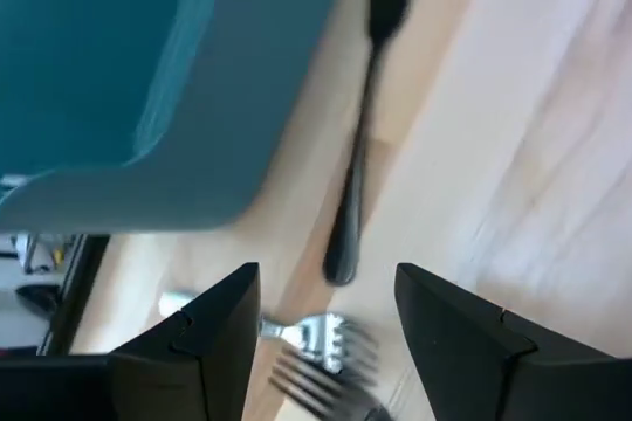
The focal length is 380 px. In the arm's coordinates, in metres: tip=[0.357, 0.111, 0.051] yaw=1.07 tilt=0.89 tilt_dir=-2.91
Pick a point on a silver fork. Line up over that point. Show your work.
Silver fork: at (327, 337)
Going straight down, the gripper lands at: (410, 290)
Offset right in the image ≈ -0.042 m
Offset up in the image ≈ -0.019 m
Image right, in the arm's axes = (cos(yaw), sin(yaw)) = (cos(1.07), sin(1.07)) = (0.480, 0.877)
Image up, in the arm's axes = (-sin(yaw), cos(yaw)) = (-0.877, 0.480)
Move = offset right · image right + offset up · image up = -0.042 · (0.480, 0.877) + (-0.019) · (-0.877, 0.480) = (-0.003, -0.046) m
Target = tip + move = (0.357, 0.111) + (-0.003, -0.046) = (0.354, 0.065) m
Distance to move = √((-0.003)² + (-0.046)²) = 0.046 m
Lined up before the move (within 0.02 m)? 0.046 ≥ 0.02, so no
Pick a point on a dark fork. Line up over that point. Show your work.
Dark fork: at (350, 206)
Going straight down, the gripper lands at: (410, 290)
Offset right in the image ≈ -0.027 m
Offset up in the image ≈ 0.040 m
Image right, in the arm's axes = (cos(yaw), sin(yaw)) = (cos(1.07), sin(1.07)) = (0.480, 0.877)
Image up, in the arm's axes = (-sin(yaw), cos(yaw)) = (-0.877, 0.480)
Move = offset right · image right + offset up · image up = -0.027 · (0.480, 0.877) + 0.040 · (-0.877, 0.480) = (-0.048, -0.004) m
Target = tip + move = (0.357, 0.111) + (-0.048, -0.004) = (0.309, 0.107) m
Distance to move = √((-0.048)² + (-0.004)²) = 0.048 m
Lined up before the move (within 0.02 m)? 0.048 ≥ 0.02, so no
